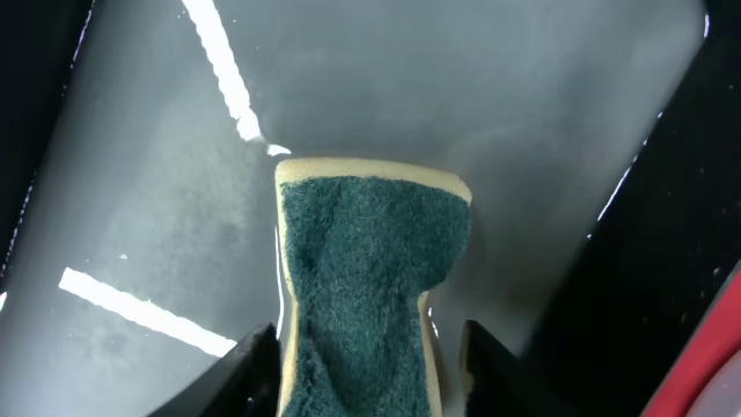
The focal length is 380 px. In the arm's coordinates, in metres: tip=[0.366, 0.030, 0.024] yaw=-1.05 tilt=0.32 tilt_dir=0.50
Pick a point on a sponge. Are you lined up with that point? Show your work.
Sponge: at (374, 214)
Where the gripper would land: (366, 341)
Offset right in the image ≈ 0.001 m
Offset up in the image ≈ 0.033 m
Image right, in the arm's axes = (cos(yaw), sin(yaw)) = (cos(-1.05), sin(-1.05)) = (0.498, -0.867)
Image up, in the arm's axes = (-sin(yaw), cos(yaw)) = (0.867, 0.498)
Move = offset right · image right + offset up · image up = 0.001 · (0.498, -0.867) + 0.033 · (0.867, 0.498) = (0.029, 0.016) m
Target = tip + move = (0.366, 0.030) + (0.029, 0.016) = (0.395, 0.046) m
Length of the move = √(0.029² + 0.016²) = 0.033 m
Lined up (within 0.02 m)? 0.033 ≥ 0.02, so no
